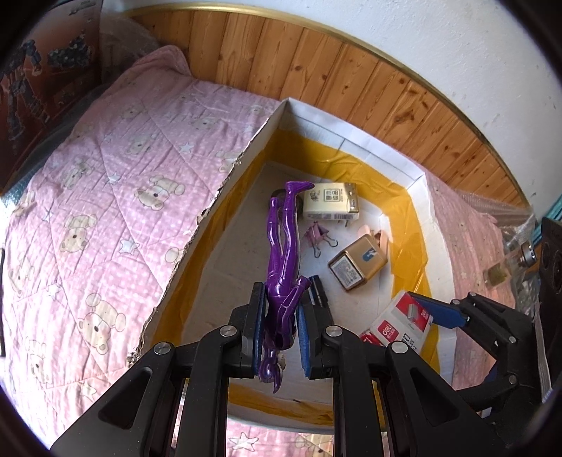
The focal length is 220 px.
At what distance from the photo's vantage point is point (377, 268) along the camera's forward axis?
23.5cm

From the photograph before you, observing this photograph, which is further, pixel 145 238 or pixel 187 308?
pixel 145 238

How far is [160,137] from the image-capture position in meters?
0.309

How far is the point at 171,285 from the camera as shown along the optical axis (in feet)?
0.328

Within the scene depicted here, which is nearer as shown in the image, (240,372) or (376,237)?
(240,372)

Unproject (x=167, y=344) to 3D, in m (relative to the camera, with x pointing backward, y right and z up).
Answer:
(-0.067, -0.043, -0.043)

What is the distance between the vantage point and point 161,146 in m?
0.299

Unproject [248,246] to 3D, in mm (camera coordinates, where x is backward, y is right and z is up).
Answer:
(-254, -35, -16)

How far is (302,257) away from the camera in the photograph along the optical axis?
267mm

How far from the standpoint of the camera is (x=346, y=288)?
253 mm

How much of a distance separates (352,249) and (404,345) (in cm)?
17.8

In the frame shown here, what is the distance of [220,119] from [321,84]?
0.264m

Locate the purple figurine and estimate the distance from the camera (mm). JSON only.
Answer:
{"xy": [285, 260], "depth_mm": 113}

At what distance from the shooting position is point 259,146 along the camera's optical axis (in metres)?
0.203

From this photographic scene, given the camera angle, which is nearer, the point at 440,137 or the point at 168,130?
the point at 168,130

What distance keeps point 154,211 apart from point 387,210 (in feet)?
1.137

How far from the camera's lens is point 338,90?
1.417 ft

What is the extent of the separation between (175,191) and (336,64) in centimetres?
44.4
